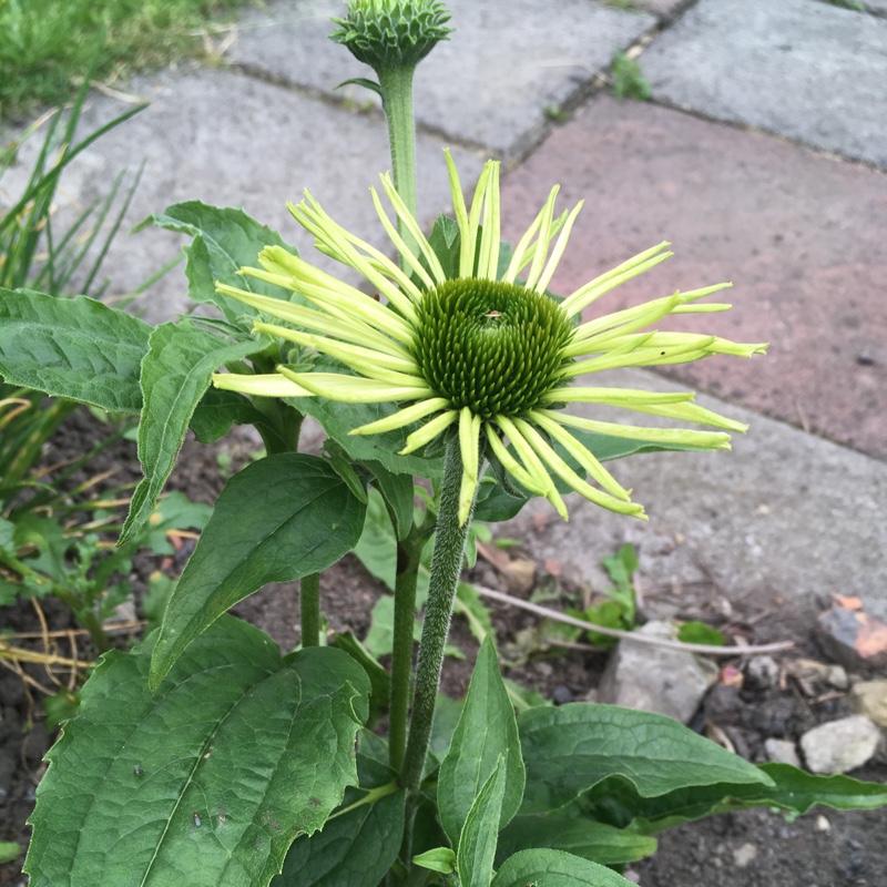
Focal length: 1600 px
Query: How much distance lies between the thick main stem at (437, 614) and the large lance-shaped leaf at (618, 753), point to point in cm? Digits only.
Result: 7.3
Query: need width of the thick main stem at (437, 614)
Measure in cm. Digits only.
Result: 0.5
Query: Compute the real length of the green coneflower at (483, 344). Measure in cm. Digits only.
Result: 10.1
Query: What width must the gripper clear to close on the green cone center in cm? Digits only.
Result: 2.9
Query: Work out how long the pale yellow ray petal at (636, 431) is. Measure in cm. Digits only.
Result: 3.6
